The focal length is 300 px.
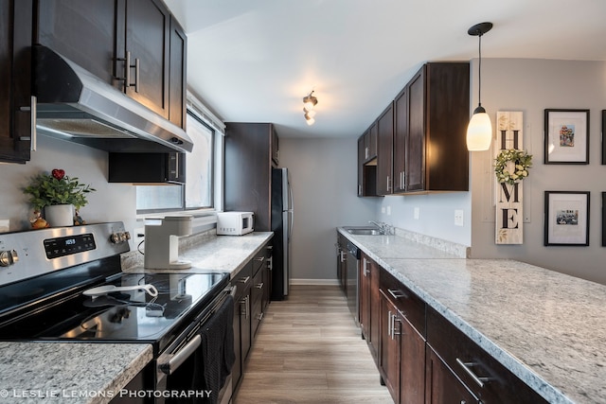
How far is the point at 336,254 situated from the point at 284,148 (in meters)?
1.87

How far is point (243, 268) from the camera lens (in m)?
2.10

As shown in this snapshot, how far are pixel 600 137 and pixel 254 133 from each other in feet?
10.6

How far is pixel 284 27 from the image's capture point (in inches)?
67.1

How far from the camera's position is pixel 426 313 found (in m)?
1.32

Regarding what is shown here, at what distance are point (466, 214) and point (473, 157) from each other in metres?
0.39

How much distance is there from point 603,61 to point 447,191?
52.8 inches

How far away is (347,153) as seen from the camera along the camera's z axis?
187 inches

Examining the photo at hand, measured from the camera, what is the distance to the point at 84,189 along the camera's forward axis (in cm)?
144

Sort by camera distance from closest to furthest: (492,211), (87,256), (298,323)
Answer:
(87,256)
(492,211)
(298,323)

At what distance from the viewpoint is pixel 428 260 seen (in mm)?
1947

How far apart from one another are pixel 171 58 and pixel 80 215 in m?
0.96

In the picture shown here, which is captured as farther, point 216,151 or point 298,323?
point 216,151

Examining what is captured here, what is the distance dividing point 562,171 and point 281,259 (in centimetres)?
295

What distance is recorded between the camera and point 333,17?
5.24 ft

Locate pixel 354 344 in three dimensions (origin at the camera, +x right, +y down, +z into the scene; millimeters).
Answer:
(466, 1292, 2703)

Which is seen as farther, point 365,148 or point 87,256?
point 365,148

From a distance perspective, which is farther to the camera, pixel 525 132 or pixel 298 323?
pixel 298 323

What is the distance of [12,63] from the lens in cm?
79

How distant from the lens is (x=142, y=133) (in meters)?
1.22

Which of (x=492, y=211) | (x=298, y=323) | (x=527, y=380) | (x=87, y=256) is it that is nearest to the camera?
(x=527, y=380)

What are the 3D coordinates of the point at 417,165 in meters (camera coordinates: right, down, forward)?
(0.86, -0.28, 2.24)

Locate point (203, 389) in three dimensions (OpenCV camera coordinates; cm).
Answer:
(-37, 70, 111)
